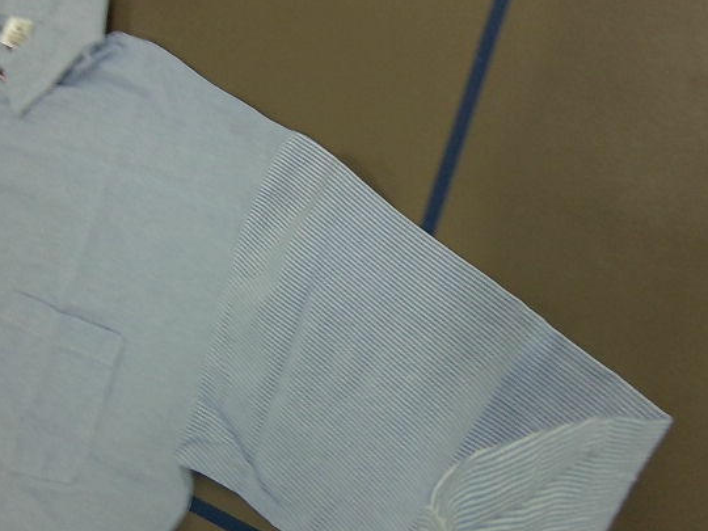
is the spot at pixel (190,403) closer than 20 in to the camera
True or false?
true

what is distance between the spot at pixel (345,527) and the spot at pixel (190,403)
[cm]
12.4

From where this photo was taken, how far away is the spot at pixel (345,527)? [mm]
348

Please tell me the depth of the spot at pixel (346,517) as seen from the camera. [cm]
34.8

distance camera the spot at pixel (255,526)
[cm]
36.7

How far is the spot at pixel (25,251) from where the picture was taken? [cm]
45.3

